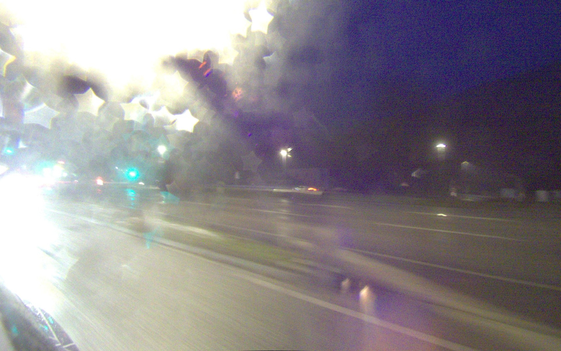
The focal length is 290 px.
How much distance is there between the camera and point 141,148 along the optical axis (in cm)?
1032

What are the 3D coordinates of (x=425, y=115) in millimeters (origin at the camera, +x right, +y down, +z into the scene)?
(10338, -3966, 20114)

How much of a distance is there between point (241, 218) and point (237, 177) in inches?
2611

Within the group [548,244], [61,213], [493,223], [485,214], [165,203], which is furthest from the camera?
[165,203]

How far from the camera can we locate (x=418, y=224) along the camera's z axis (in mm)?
8750

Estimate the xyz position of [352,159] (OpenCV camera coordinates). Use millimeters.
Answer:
(5669, -1073, 21733)

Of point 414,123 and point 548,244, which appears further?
point 414,123

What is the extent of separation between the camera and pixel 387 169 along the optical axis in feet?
68.5

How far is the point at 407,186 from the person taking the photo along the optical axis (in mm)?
52417

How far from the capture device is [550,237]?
6769 mm

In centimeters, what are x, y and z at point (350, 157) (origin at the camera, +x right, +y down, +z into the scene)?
(563, -122, 2205)

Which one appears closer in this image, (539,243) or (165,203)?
(539,243)

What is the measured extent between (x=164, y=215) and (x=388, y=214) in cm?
869

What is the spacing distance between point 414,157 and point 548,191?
6618 cm

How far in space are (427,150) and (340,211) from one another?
38.8ft

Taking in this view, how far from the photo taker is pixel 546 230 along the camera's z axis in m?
7.50

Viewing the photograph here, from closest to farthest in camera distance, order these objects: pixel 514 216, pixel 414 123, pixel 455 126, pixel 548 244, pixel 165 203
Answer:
pixel 548 244 < pixel 514 216 < pixel 165 203 < pixel 455 126 < pixel 414 123

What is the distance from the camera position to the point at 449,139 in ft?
63.0

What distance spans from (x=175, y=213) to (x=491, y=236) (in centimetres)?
1078

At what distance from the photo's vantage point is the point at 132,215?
32.5 ft

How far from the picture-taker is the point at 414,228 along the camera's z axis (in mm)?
8183

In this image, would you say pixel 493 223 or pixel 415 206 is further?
pixel 415 206

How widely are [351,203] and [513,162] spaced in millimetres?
70841
